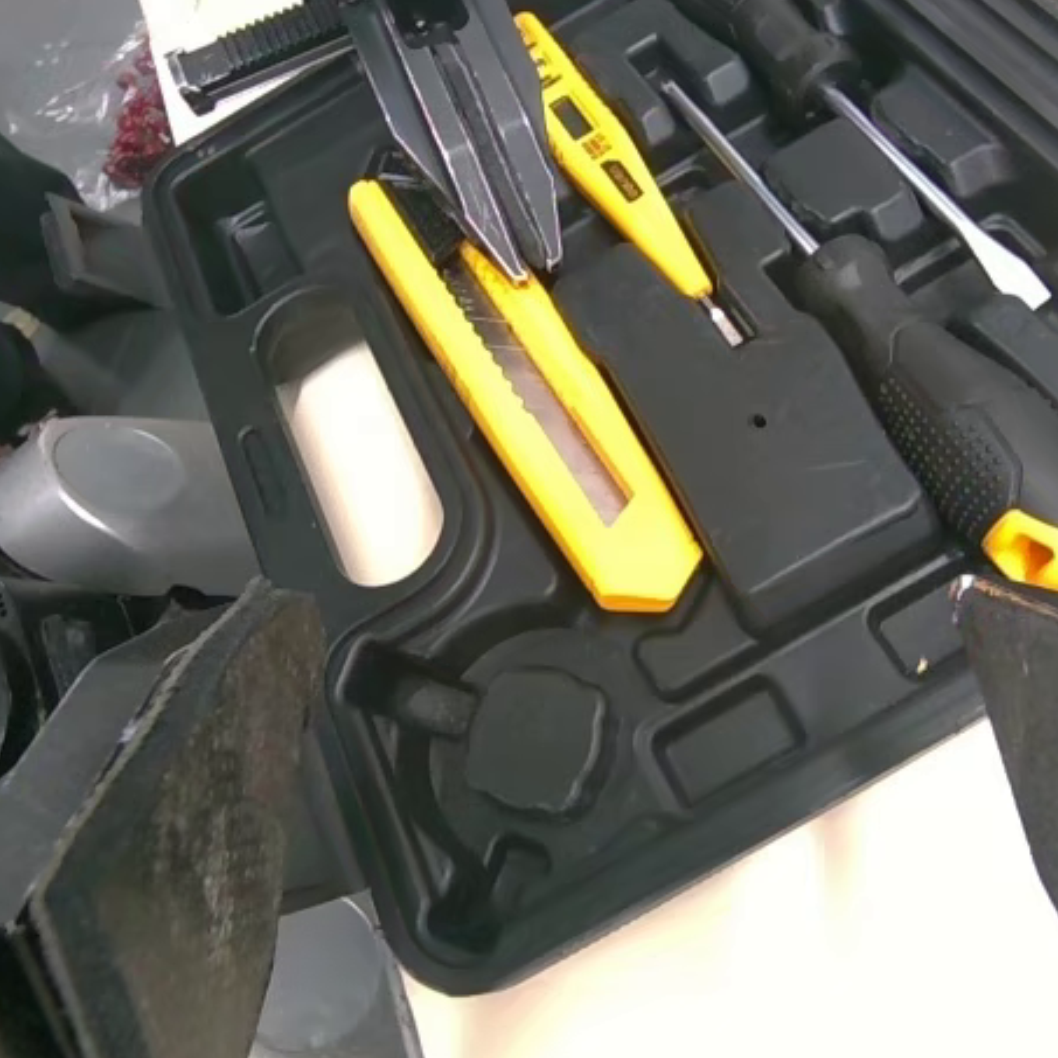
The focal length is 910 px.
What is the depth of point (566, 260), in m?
0.218
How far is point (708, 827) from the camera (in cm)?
14.6
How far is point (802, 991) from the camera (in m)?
0.144
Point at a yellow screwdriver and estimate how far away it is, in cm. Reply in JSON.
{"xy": [594, 148], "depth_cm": 22.4}
